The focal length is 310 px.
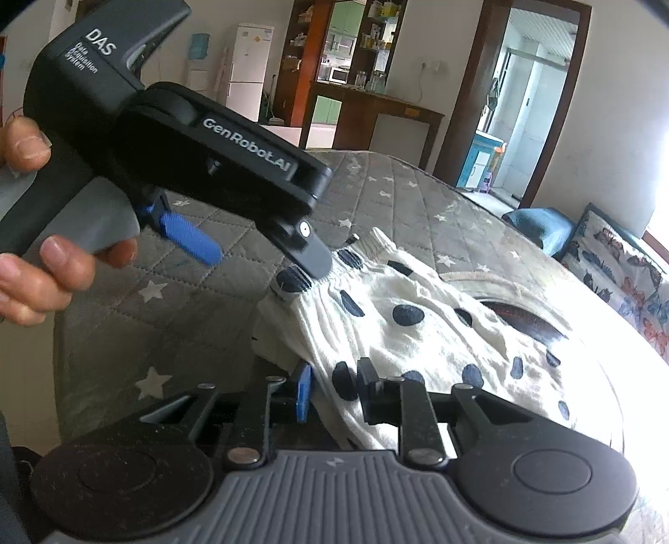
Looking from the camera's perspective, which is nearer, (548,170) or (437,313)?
(437,313)

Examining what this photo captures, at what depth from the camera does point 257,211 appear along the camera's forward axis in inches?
4.70

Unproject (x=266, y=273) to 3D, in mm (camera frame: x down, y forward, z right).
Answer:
(-18, 281, -64)

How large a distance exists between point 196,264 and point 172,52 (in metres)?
4.234

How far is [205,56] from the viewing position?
2.834 metres

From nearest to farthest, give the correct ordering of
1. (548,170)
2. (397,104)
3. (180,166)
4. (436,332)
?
(180,166) → (436,332) → (548,170) → (397,104)

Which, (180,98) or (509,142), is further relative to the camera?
(509,142)

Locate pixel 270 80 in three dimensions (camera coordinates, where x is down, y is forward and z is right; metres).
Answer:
(-2.981, 3.564, -0.930)

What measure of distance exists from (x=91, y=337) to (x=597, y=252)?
187.7 centimetres

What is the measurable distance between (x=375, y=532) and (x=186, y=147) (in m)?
0.122

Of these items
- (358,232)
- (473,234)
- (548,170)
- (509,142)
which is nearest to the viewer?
(358,232)

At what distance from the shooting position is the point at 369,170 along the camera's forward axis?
0.596m

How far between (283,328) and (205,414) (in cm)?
10.0

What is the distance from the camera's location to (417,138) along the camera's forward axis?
229.4 centimetres

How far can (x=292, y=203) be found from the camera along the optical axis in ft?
0.369

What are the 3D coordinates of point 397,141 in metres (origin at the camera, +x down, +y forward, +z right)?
(-1.341, 2.483, 0.539)

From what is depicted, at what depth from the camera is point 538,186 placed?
5.366 feet

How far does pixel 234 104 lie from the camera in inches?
128.10

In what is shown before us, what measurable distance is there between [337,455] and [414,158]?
270.3cm

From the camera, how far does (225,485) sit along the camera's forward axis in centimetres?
4.6

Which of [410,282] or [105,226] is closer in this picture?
[105,226]

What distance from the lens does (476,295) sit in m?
0.326

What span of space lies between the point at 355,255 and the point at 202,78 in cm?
427.5
